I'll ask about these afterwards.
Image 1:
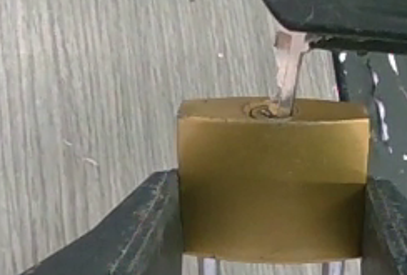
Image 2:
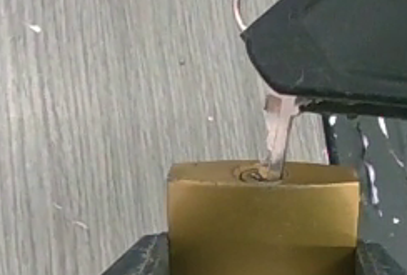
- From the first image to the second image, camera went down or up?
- Up
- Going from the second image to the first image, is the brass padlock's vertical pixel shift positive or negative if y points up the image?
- Positive
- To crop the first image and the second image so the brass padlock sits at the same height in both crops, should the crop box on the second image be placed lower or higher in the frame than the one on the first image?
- Lower
